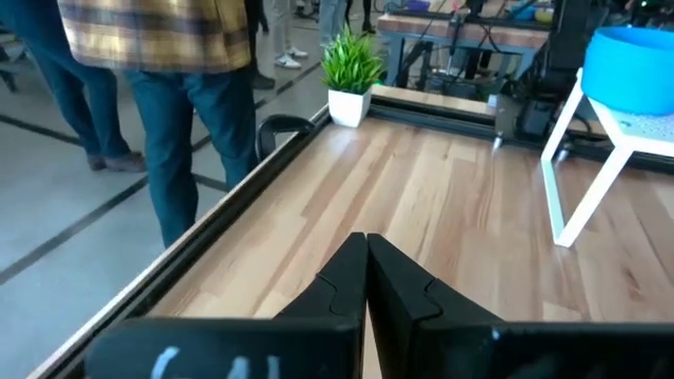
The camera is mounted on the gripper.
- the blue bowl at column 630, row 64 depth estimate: 0.35 metres
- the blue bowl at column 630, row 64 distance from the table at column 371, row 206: 0.33 metres
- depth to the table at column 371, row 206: 0.47 metres
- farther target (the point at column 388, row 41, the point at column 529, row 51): The point at column 388, row 41
